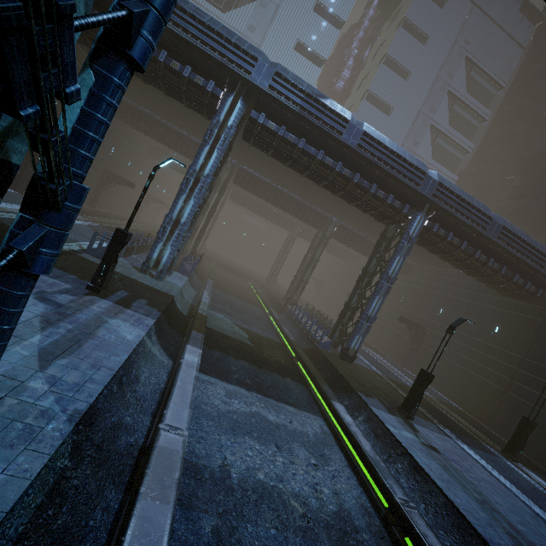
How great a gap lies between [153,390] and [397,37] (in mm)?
56167

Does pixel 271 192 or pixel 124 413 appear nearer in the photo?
pixel 124 413

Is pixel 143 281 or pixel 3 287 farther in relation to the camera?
pixel 143 281

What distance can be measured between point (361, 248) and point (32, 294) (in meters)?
32.2

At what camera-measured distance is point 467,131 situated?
46.3 metres

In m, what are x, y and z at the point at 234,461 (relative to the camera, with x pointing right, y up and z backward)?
(-0.99, -4.82, -6.97)

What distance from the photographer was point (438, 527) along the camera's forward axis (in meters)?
7.62

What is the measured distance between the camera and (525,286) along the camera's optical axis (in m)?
20.6

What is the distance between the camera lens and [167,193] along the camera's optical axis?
65.3 metres

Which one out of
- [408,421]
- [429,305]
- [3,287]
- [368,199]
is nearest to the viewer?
[3,287]

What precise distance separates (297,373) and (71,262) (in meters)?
12.4

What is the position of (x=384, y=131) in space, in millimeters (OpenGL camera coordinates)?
(17523, 22223, -42969)

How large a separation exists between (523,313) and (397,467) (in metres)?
20.3

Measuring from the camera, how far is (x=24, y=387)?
4781 mm

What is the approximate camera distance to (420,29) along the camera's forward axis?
1654 inches

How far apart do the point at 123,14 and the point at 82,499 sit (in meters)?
6.70

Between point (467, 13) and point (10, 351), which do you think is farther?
point (467, 13)

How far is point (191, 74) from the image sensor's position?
576 inches

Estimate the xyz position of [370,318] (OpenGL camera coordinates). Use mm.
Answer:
(6620, -3093, -18500)

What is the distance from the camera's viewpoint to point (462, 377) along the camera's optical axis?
2395cm

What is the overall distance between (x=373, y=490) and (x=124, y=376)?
7.92 meters

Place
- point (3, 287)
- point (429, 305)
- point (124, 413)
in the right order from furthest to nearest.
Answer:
point (429, 305), point (124, 413), point (3, 287)

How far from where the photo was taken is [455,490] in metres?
8.66
